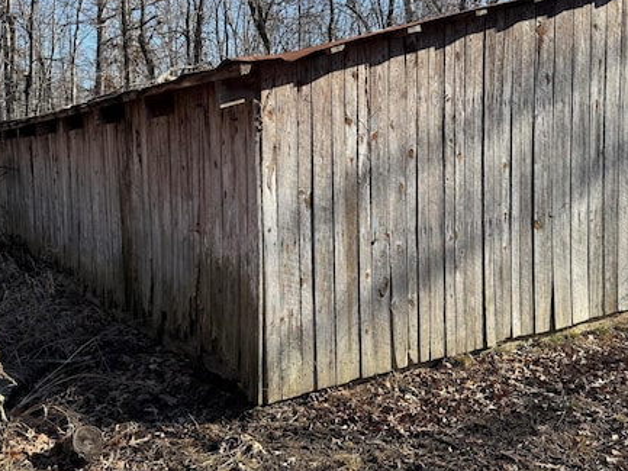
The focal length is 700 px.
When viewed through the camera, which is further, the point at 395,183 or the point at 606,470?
the point at 395,183

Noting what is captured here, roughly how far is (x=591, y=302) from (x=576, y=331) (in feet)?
1.04

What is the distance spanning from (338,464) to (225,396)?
124 centimetres

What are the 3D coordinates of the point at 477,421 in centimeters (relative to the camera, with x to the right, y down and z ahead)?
(114, 128, 485)

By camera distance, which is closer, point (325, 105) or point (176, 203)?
point (325, 105)

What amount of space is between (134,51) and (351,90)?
16942 millimetres

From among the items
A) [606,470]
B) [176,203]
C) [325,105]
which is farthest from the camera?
[176,203]

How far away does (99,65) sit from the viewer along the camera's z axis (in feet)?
60.0

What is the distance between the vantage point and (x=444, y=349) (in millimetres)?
5678

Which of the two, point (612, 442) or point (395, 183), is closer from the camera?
point (612, 442)

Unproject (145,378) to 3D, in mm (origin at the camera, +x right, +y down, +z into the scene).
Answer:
(-1330, 1133, 5591)

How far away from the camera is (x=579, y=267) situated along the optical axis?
6.41 metres

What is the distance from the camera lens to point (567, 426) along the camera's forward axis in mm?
4706

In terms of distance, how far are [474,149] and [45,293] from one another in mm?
4440

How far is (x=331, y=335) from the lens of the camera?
16.7 feet

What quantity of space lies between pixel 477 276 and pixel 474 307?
27 centimetres

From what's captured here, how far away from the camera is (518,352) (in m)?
6.04

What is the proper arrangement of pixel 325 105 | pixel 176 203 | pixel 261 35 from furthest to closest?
pixel 261 35 → pixel 176 203 → pixel 325 105

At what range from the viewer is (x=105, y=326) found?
684cm

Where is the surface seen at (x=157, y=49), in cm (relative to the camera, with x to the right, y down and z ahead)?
(-489, -580, 2166)

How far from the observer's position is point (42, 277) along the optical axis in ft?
26.9

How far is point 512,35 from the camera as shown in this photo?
19.1 ft

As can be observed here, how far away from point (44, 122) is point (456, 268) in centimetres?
625
